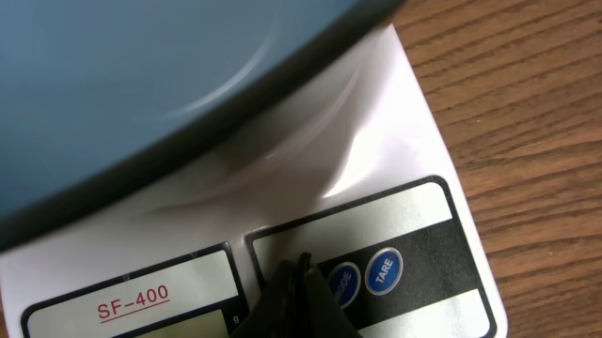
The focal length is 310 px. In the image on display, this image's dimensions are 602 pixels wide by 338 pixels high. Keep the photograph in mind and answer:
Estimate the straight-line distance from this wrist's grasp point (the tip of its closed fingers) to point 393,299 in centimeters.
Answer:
3.1

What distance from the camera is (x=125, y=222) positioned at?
0.322 ft

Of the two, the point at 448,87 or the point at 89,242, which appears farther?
the point at 448,87

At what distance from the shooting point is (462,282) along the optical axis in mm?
98

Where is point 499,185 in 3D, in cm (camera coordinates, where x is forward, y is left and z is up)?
(12.1, -7.9, -0.6)

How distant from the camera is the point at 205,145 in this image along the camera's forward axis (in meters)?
0.106

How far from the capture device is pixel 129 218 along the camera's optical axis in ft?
0.323

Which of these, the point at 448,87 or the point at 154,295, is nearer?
the point at 154,295

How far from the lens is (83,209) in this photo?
0.099 metres

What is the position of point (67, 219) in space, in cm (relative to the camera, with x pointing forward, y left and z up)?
(9.9, 7.7, -1.6)

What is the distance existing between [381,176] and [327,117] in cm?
2.7

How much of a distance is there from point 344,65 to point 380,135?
0.030 m

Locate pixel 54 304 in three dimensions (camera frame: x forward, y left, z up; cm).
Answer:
(9.5, 7.8, -4.3)

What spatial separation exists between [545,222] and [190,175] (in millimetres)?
135

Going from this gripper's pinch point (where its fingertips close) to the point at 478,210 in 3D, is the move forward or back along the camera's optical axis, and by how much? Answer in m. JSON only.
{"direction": "forward", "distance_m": 0.024}

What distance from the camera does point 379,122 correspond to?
0.341 ft

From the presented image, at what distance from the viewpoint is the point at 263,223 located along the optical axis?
0.323ft

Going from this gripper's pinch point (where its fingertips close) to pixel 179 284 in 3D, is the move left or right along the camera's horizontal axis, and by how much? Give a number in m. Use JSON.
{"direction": "left", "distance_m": 0.038}

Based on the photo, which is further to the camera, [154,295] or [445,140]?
[445,140]

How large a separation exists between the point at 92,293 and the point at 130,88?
70 millimetres

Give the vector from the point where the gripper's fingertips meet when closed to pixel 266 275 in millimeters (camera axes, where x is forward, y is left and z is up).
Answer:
(2, 10, 0)

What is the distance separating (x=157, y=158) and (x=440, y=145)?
9.6 centimetres

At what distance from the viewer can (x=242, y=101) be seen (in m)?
0.111

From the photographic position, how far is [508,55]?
13.3cm

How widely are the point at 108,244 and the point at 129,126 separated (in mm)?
40
